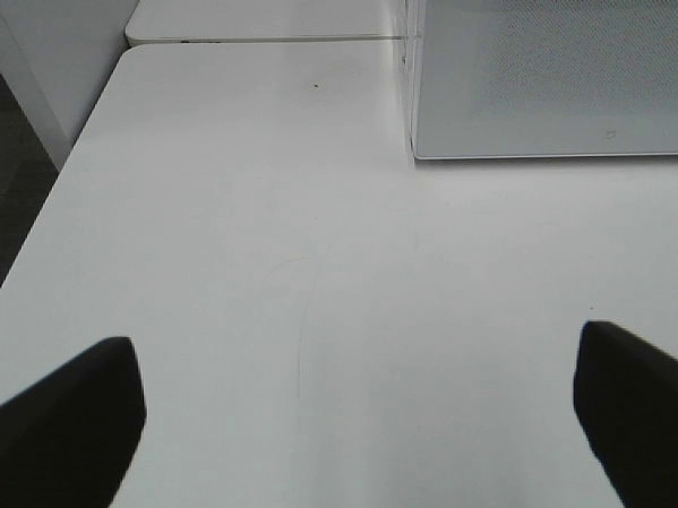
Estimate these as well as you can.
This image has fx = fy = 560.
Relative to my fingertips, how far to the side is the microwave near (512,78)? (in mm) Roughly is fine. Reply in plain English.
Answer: About 133 mm to the right, I think.
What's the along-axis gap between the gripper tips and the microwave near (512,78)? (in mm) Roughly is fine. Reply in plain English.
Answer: The microwave near (512,78): 386 mm.
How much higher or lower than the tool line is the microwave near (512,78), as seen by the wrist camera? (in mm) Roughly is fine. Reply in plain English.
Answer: Go 37 mm up.
